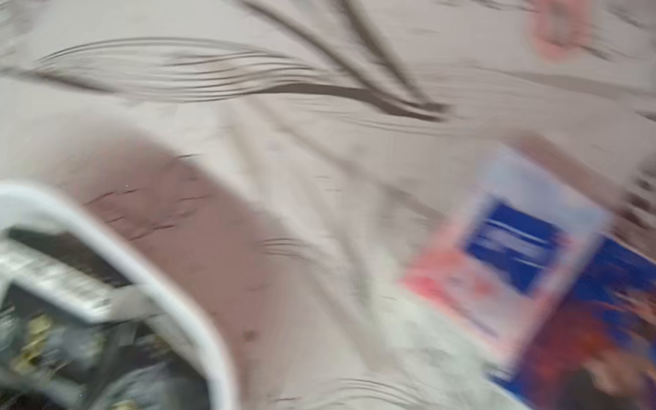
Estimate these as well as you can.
How far are the spot at (297, 3) and the spot at (573, 13) from each other? Measure in centimeters. No need to be exact.
Answer:
14
How much distance lies between the spot at (364, 46) and the spot at (70, 145), point to point? Measure in centimeters. No need to be exact.
Answer:
17
Check if the spot at (628, 315) is closer to camera than the spot at (297, 3).
Answer:
Yes
